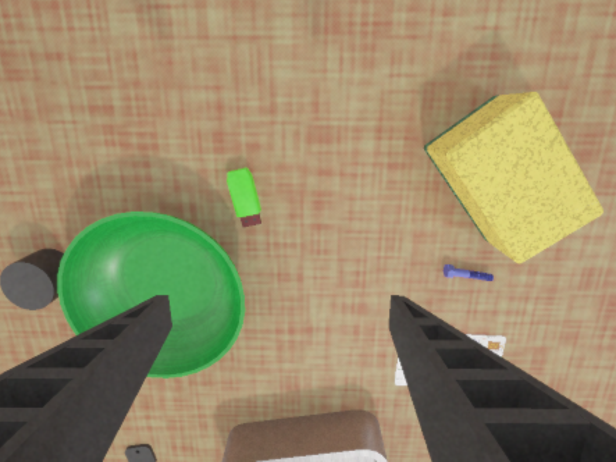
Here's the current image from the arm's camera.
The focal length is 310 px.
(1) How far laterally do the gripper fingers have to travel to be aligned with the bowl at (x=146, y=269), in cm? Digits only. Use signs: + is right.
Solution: -11.4
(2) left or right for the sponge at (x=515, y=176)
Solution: right
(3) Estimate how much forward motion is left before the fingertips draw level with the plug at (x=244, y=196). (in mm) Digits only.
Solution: 109
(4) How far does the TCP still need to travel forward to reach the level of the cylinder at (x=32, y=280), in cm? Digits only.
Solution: 9.8
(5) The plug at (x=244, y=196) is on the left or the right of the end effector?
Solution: left
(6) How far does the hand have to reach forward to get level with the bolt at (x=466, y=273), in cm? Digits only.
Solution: 11.0
